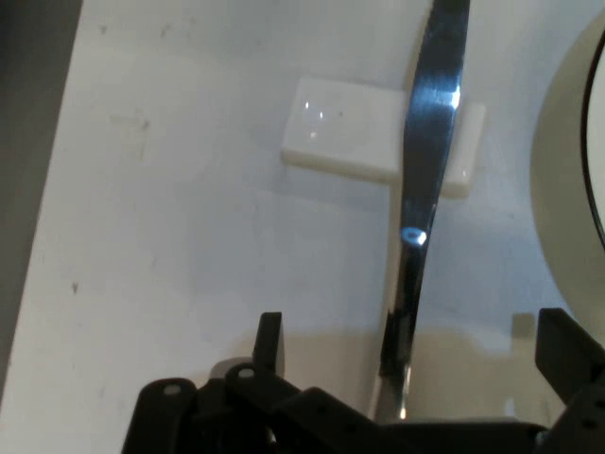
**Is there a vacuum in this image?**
No

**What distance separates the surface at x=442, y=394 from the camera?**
Roughly 20.9 centimeters

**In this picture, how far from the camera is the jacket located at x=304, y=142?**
I can't see the jacket here.

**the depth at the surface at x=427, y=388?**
Roughly 21.0 centimeters

